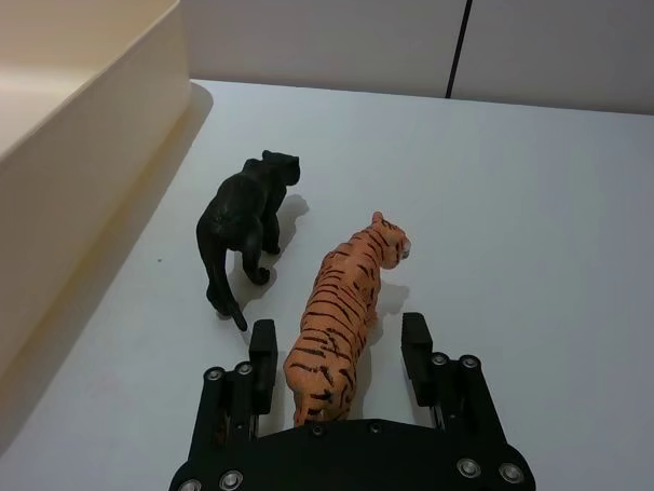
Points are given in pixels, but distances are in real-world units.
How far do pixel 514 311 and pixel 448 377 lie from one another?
8.2cm

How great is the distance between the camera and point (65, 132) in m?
0.177

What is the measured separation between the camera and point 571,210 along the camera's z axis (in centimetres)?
26.9

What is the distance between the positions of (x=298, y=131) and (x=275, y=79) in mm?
88

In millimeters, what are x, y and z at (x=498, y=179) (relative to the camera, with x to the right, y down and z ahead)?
(118, -46, 292)

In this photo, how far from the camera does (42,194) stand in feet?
0.557

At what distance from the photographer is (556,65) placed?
0.349 metres

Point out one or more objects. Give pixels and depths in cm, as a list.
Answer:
- orange striped tiger toy [346,297]: 16.2 cm
- black panther toy [245,215]: 18.5 cm

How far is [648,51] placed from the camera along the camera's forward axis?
1.097 feet

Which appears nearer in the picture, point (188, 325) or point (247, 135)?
point (188, 325)

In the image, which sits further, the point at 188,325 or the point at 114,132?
the point at 114,132

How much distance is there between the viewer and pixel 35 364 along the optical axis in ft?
0.594

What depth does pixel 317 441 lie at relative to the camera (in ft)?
0.361

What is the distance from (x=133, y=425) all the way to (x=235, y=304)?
61 millimetres

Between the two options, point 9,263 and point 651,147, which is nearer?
point 9,263

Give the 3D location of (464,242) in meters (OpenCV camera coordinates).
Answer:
(0.079, -0.002, 0.245)

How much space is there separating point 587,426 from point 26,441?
8.59 inches

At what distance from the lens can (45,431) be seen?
0.162m
